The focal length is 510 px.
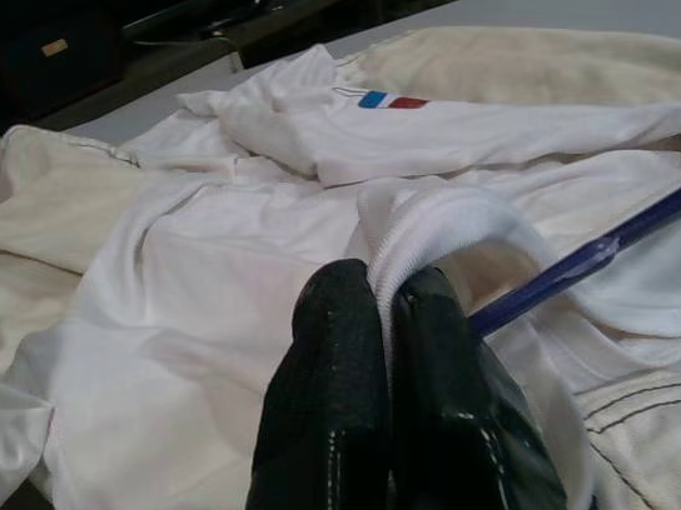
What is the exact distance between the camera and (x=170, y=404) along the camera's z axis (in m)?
0.174

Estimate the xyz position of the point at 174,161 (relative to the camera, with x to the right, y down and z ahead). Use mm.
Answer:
(-125, -70, 383)

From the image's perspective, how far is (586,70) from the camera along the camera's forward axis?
0.338m

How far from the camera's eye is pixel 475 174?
0.880ft

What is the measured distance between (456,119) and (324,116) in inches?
3.59

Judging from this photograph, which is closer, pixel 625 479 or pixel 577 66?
pixel 625 479

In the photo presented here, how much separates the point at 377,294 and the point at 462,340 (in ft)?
0.052

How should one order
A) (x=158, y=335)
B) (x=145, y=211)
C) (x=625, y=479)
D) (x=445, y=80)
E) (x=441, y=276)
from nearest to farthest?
(x=441, y=276), (x=625, y=479), (x=158, y=335), (x=145, y=211), (x=445, y=80)

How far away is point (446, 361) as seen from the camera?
6.5cm

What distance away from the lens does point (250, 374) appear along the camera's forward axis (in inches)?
7.12

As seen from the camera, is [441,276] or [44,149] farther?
[44,149]

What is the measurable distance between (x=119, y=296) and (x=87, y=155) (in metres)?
0.168

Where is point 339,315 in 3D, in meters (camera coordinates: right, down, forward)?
(0.000, 0.009, 0.071)

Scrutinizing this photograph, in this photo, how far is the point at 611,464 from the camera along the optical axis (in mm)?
134

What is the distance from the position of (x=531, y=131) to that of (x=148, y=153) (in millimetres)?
326

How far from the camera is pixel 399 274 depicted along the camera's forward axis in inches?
3.20

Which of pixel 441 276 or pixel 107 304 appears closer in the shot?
pixel 441 276

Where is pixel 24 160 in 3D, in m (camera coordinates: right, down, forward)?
(-0.218, -0.065, 0.346)

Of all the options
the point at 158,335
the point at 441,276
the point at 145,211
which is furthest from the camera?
the point at 145,211

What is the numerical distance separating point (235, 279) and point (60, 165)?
19.0 centimetres

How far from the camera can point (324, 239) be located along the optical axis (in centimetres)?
23.8

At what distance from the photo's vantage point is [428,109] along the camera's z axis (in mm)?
346

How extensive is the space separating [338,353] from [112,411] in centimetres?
13.7
